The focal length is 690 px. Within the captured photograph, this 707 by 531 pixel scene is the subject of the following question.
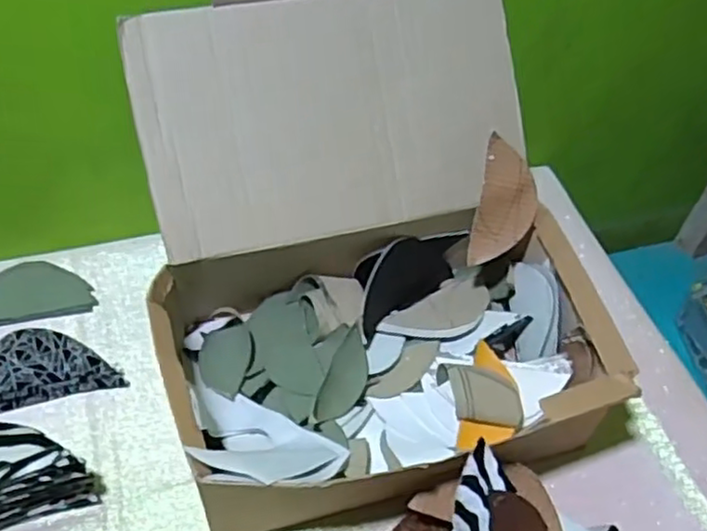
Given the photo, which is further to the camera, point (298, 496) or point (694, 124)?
point (694, 124)

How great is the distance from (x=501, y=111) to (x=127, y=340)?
382 millimetres

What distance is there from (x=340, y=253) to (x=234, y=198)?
11.2cm

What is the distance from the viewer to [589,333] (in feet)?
1.74

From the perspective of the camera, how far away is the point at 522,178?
597 millimetres

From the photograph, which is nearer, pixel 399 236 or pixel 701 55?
pixel 399 236

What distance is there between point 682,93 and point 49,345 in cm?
71.1

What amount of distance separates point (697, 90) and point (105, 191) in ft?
2.13

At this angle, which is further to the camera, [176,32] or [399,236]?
[399,236]

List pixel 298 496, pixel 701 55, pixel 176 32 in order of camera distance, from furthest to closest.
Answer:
pixel 701 55, pixel 176 32, pixel 298 496

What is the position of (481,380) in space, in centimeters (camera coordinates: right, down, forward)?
(10.3, 9.2, 55.1)

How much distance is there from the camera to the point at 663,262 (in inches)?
34.62

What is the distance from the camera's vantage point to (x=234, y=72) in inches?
21.82

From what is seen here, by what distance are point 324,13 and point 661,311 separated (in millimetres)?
535

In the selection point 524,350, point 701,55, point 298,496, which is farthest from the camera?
point 701,55

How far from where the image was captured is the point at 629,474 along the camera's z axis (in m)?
0.56

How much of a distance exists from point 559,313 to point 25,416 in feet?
1.47

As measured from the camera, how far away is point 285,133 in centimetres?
56.7

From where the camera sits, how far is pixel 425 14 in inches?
22.81

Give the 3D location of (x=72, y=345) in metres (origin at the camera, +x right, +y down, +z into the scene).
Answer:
(-0.244, 0.070, 0.589)

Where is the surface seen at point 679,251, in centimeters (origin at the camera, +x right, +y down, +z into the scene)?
(42.5, -1.8, 91.0)

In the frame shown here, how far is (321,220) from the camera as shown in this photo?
56.9 cm

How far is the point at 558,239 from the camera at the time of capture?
579 millimetres
